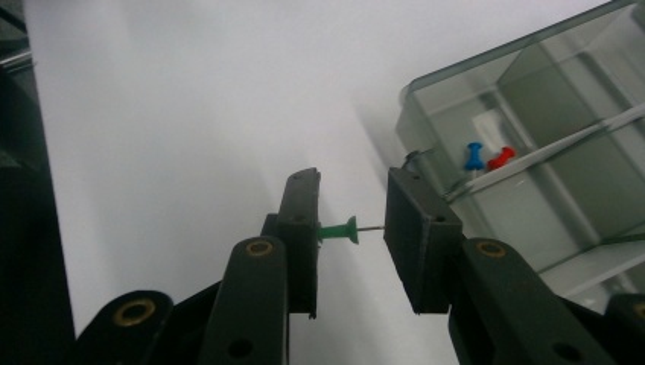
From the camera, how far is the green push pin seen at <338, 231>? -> 91 mm
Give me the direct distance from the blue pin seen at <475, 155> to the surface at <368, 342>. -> 104 mm
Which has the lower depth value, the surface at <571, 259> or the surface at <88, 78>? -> the surface at <571, 259>
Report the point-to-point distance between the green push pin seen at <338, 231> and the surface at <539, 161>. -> 129 mm
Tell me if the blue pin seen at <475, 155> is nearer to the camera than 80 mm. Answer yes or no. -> no
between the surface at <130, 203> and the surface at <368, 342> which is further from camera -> the surface at <130, 203>
